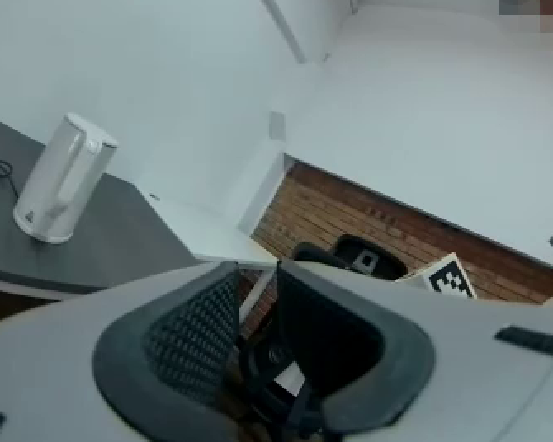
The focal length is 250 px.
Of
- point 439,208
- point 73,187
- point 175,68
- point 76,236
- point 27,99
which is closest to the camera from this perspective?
point 73,187

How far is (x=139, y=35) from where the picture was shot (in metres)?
0.772

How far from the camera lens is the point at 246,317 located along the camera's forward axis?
1.624 m

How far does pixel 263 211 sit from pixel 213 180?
476 millimetres

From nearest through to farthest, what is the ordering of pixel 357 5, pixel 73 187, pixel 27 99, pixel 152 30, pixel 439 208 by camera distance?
pixel 73 187, pixel 27 99, pixel 152 30, pixel 439 208, pixel 357 5

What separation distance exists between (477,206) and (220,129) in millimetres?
1514

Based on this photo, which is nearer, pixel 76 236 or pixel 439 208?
pixel 76 236

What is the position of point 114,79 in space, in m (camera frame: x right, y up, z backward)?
(-0.706, 0.570, -0.822)

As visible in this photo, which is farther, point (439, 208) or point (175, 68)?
point (439, 208)

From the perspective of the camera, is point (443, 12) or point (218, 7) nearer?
point (218, 7)

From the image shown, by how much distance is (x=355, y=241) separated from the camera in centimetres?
91.8

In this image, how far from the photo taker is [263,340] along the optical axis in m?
1.031

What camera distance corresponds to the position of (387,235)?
1.479 m

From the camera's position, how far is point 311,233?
5.561 feet

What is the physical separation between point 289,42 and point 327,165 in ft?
2.895

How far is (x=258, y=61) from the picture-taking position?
51.22 inches

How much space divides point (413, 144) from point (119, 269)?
5.000ft

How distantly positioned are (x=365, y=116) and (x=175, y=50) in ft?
4.010

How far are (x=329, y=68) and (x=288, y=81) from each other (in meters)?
0.389

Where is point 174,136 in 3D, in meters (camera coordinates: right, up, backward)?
(-0.549, 0.433, -1.201)

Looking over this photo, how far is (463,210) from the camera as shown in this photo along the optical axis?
1193mm

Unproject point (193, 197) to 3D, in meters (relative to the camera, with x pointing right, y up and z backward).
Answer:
(-0.520, 0.137, -1.530)

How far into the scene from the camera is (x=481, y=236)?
1.156 meters
